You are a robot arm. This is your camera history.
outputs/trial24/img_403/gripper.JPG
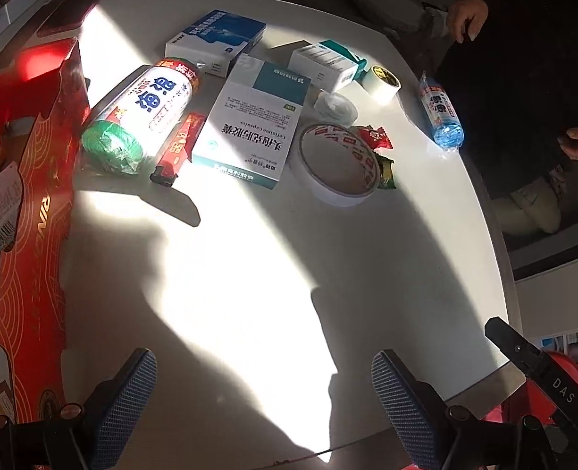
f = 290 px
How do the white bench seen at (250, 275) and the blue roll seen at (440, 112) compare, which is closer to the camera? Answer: white bench
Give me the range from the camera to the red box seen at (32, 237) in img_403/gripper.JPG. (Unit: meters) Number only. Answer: 0.10
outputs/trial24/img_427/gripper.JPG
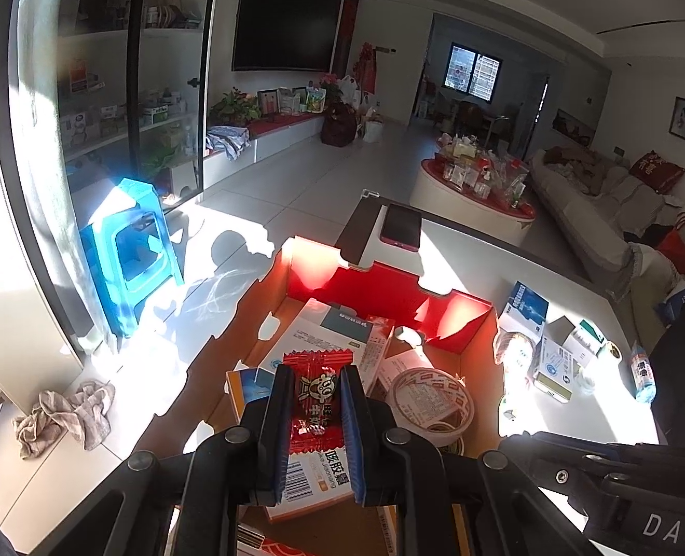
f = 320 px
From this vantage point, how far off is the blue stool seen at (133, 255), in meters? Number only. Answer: 1.07
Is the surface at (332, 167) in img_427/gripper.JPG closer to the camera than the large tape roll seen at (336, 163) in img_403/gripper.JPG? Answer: No.
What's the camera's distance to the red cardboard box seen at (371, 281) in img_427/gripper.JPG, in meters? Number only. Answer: 0.35
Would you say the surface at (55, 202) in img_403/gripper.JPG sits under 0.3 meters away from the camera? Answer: Yes.
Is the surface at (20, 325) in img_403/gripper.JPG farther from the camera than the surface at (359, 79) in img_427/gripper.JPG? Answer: No.
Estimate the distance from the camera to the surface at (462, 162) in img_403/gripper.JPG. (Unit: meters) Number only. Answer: 0.37
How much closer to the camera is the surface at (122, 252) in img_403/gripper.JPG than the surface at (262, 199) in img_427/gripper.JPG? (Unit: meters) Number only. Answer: 1.53
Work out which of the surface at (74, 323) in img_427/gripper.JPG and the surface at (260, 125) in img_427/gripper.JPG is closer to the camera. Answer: surface at (74, 323) in img_427/gripper.JPG
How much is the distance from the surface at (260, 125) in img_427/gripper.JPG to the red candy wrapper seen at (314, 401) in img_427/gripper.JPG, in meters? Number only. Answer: 2.21
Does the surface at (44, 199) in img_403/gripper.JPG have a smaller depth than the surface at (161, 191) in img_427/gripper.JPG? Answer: Yes.
